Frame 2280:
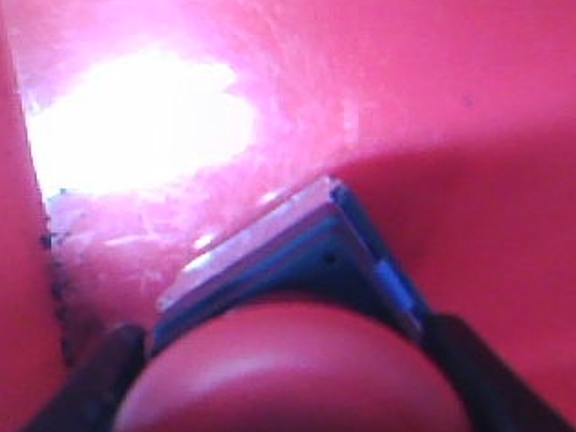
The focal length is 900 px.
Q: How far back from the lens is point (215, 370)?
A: 8.6 cm
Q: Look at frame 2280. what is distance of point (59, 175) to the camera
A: 16.9 cm
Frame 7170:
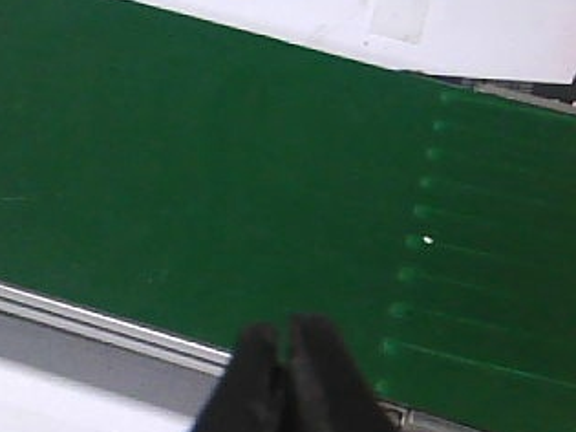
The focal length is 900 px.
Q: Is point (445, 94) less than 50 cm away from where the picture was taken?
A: yes
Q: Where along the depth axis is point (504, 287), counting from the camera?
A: 33.6 cm
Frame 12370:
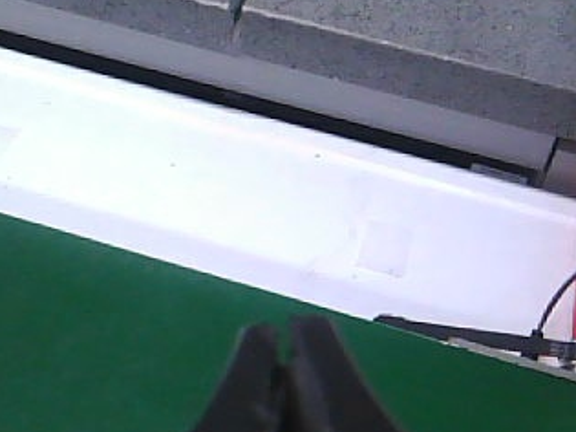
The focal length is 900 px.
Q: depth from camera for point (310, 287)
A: 54.8 cm
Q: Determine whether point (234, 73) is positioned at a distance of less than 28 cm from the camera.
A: no
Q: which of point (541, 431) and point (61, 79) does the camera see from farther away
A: point (61, 79)
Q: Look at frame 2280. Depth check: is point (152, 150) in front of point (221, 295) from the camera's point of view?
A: no
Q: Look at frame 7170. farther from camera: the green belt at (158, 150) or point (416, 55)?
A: point (416, 55)
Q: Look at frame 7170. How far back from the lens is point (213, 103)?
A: 37.3 cm
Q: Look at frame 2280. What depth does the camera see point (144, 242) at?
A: 17.1 cm
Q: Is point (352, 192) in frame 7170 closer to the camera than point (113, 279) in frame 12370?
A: yes
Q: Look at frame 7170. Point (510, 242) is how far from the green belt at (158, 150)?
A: 14.2 cm
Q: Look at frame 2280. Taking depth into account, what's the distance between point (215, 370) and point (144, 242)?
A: 8.7 cm
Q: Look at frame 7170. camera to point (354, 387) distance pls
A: 9.5 cm
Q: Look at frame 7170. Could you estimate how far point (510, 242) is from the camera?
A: 34.7 cm
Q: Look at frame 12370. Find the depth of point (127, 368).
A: 42.3 cm
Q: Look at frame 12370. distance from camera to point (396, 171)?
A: 61.8 cm
